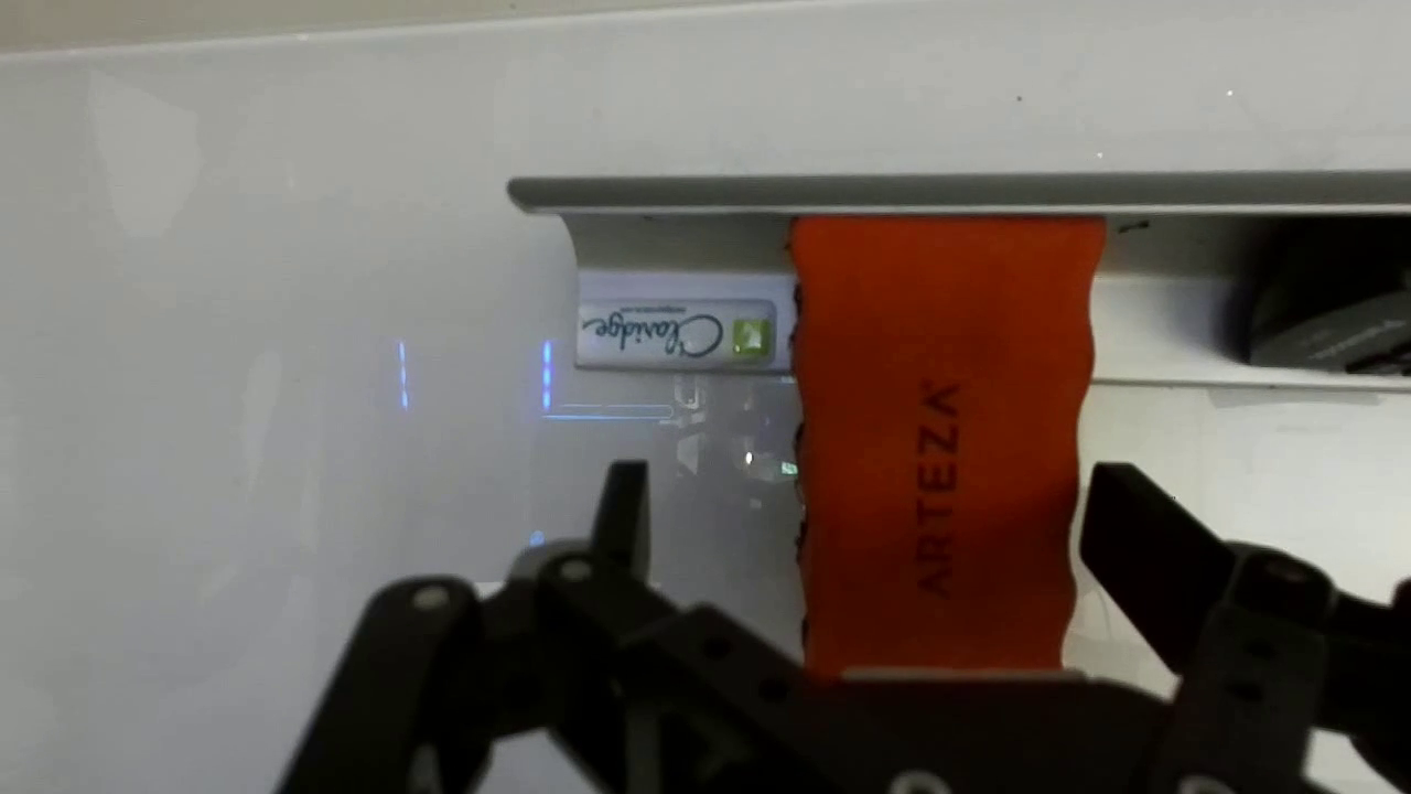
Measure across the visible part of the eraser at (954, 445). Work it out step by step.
True size ≈ 5.1 cm
Opposite edges: (798, 445), (1076, 445)
Size in pixels = 1076 − 798 = 278 px
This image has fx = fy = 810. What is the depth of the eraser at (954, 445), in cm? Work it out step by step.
Depth = focal length × true size / size in pixels = 810 × 5.1 / 278 = 14.9 cm
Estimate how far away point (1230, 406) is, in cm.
19.7
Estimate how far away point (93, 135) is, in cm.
24.2
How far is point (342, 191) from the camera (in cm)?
23.0
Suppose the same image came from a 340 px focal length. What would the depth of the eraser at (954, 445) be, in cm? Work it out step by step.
Depth = focal length × true size / size in pixels = 340 × 5.1 / 278 = 6.2 cm
